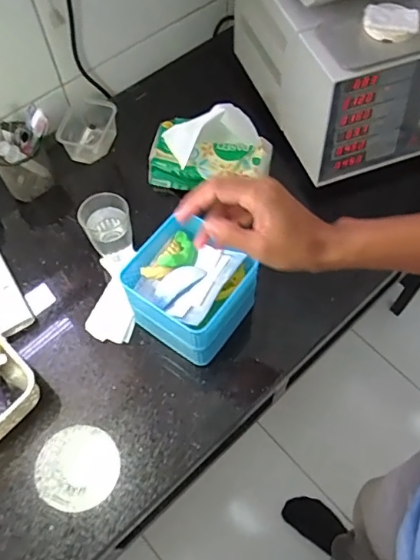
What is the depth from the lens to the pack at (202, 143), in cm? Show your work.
Opposite edges: (148, 170), (271, 144)
Physical size parallel to the image plane ≈ 19.8 cm
Size in the image = √((271 - 148)² + (170 - 144)²) = 126 px
Focal length ≈ 490 px
Distance from the camera = focal length × physical size / size in the image = 490 × 19.8 / 126 = 77.0 cm
